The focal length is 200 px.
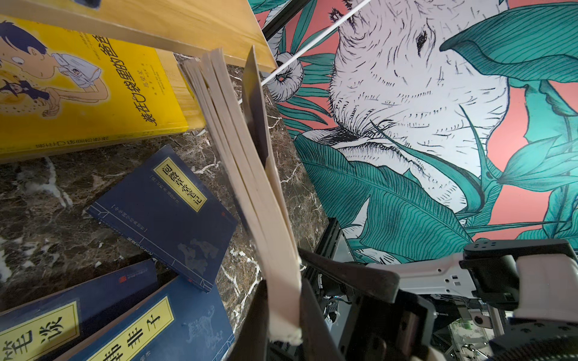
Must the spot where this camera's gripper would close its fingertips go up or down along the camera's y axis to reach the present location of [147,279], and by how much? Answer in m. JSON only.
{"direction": "down", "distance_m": 0.073}

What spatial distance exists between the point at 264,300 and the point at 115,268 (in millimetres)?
262

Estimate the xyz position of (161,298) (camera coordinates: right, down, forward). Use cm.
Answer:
(-15.1, 14.5, 25.2)

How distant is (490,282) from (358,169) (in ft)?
1.548

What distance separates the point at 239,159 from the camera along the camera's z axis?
0.093 m

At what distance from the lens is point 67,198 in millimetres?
231

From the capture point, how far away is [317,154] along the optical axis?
2.675 ft

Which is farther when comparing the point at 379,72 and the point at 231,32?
the point at 379,72

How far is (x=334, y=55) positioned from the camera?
700 millimetres

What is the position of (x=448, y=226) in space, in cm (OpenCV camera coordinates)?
(56.0, 16.7, 68.4)

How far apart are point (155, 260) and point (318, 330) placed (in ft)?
0.960

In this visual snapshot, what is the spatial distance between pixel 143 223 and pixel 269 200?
26.0 centimetres

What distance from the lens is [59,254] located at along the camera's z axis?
0.211 meters

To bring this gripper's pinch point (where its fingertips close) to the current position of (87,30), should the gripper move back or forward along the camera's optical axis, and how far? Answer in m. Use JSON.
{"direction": "forward", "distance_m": 0.020}

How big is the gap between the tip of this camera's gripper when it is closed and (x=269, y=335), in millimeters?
16

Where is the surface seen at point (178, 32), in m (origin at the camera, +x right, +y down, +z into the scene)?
(-0.084, -0.107, 0.163)

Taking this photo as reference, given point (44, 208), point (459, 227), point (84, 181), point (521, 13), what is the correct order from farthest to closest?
point (459, 227) → point (521, 13) → point (84, 181) → point (44, 208)

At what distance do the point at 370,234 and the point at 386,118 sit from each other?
0.421 m

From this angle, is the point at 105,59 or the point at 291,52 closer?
the point at 105,59

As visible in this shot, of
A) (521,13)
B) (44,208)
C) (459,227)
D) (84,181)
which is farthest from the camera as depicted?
(459,227)

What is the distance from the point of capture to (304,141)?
823 mm

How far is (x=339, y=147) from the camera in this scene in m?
0.770

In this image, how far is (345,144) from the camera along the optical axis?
29.82 inches

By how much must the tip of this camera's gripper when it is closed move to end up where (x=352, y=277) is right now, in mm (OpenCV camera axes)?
(53, 22, 58)

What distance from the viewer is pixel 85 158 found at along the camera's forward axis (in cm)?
25.6

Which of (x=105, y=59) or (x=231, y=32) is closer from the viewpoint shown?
(x=231, y=32)

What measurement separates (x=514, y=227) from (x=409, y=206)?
0.275 m
